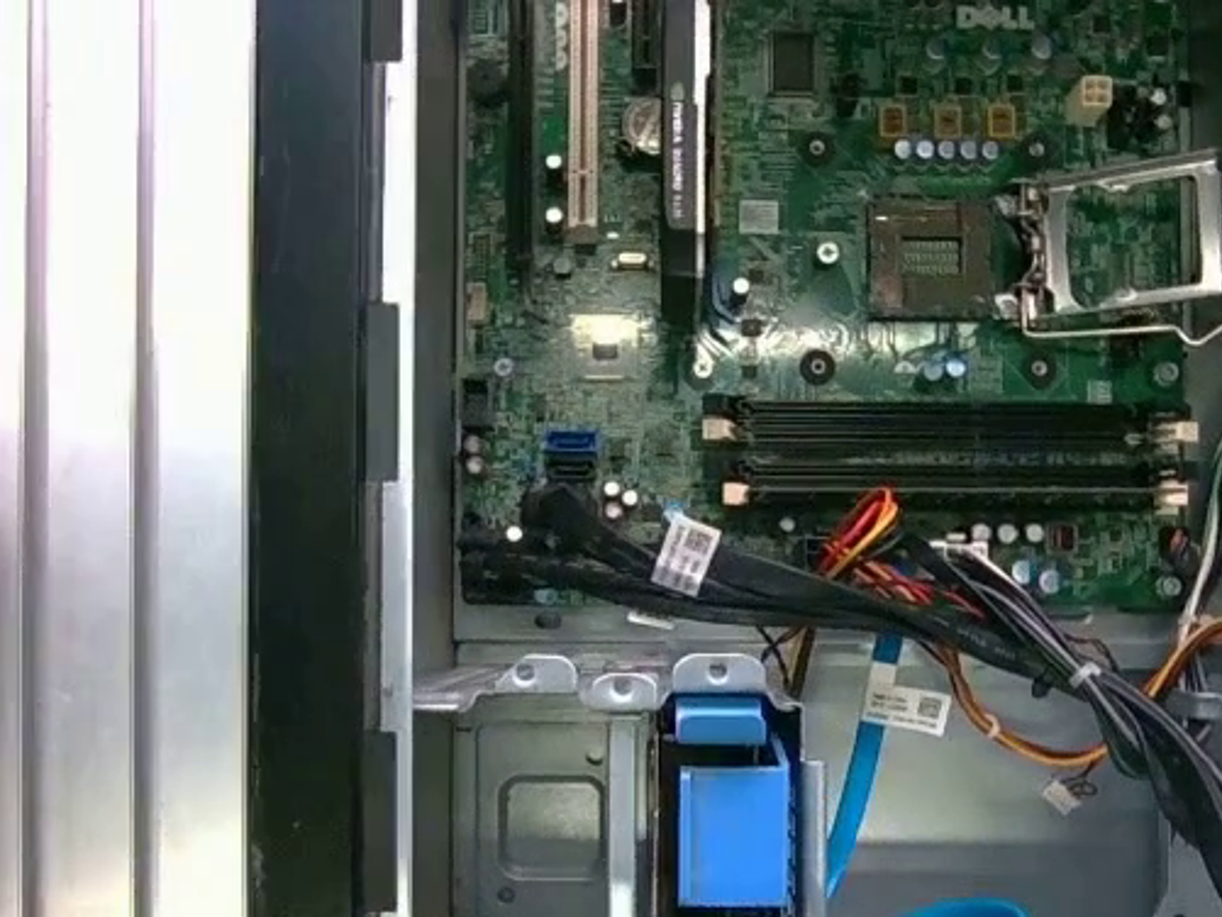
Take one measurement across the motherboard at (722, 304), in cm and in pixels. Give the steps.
True size ≈ 22.9 cm
Endpoints: (462, 304), (1167, 304)
Size in the image = 1167 − 462 = 705 px
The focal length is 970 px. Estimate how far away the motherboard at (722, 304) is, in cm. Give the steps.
Depth = focal length × true size / size in the image = 970 × 22.9 / 705 = 31.5 cm
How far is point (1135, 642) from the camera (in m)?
0.330
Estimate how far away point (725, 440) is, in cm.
30.8
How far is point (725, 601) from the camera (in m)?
0.254
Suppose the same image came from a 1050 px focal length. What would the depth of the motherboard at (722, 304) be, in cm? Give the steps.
Depth = focal length × true size / size in the image = 1050 × 22.9 / 705 = 34.1 cm
